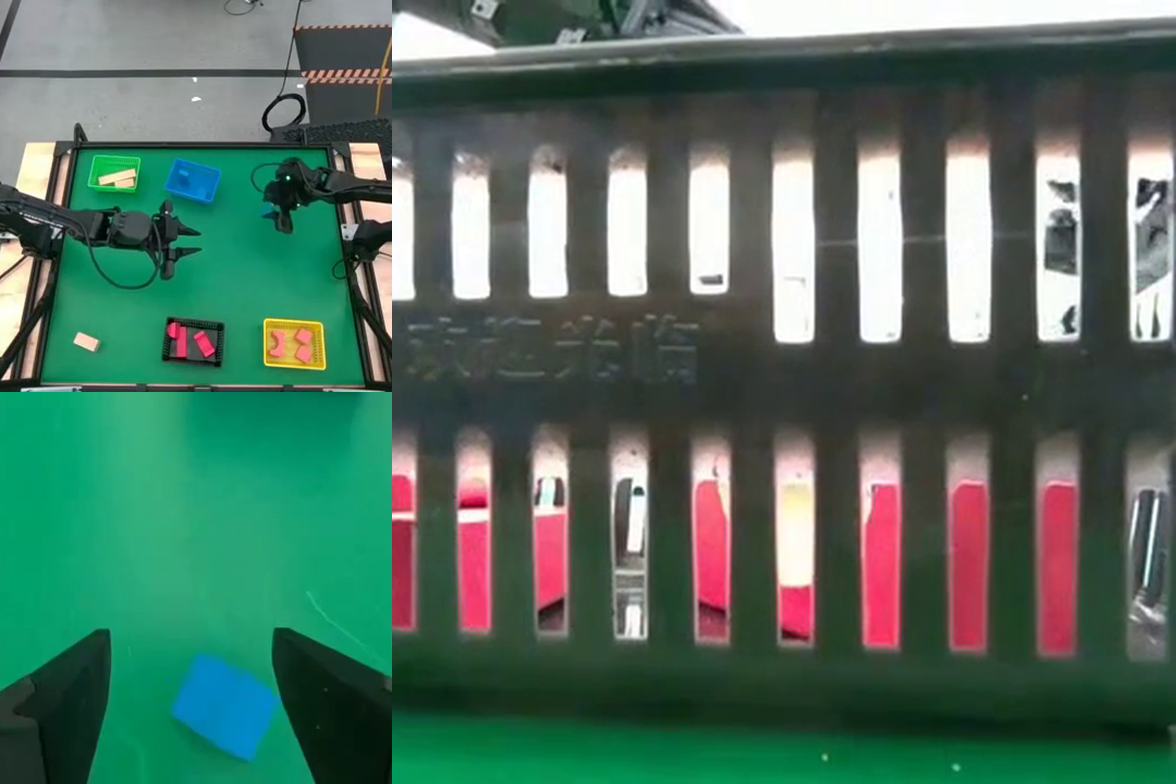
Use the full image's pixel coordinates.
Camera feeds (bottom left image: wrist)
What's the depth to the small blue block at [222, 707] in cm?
approximately 16.2 centimetres

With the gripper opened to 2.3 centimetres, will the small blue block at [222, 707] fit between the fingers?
no

